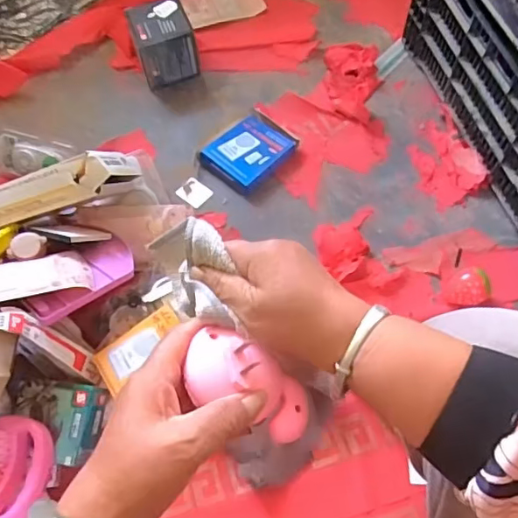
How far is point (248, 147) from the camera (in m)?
0.971
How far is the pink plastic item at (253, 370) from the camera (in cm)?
33.0
